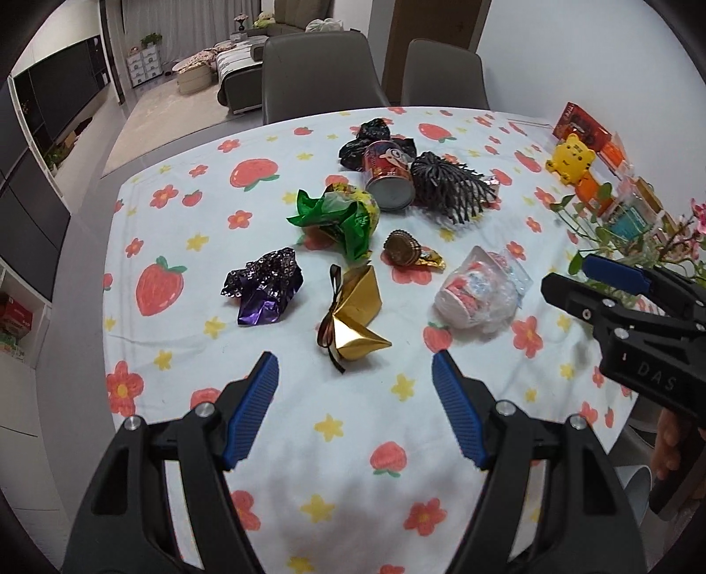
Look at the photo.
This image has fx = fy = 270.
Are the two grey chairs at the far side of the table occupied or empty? Empty
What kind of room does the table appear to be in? A room in a home
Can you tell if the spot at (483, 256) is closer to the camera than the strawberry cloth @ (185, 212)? yes
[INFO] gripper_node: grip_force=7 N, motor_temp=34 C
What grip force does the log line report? The log line reports a grip force of 7 N.
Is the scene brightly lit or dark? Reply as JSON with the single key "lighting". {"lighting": "bright"}
